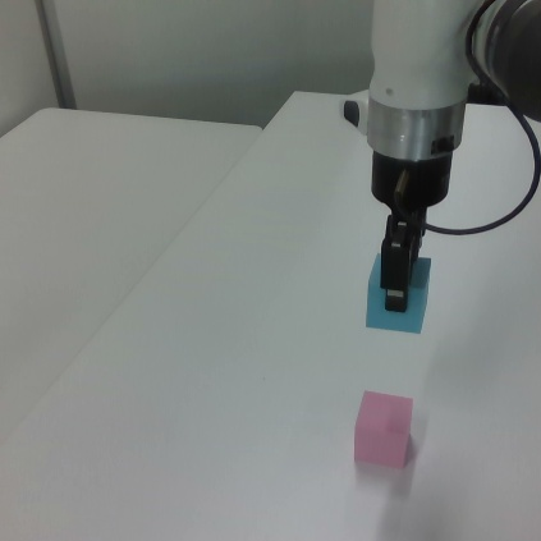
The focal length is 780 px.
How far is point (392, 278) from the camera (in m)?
0.777
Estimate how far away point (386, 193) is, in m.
0.747
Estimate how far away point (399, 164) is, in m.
0.738
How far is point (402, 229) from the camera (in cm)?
75.5
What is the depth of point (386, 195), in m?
0.748
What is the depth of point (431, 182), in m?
0.730
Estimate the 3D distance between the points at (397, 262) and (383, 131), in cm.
12.8
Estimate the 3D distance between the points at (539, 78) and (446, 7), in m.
0.098
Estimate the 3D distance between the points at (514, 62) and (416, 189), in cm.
16.0
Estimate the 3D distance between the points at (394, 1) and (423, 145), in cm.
12.7
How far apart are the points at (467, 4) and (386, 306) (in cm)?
31.0
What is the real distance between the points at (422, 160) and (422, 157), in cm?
1.6
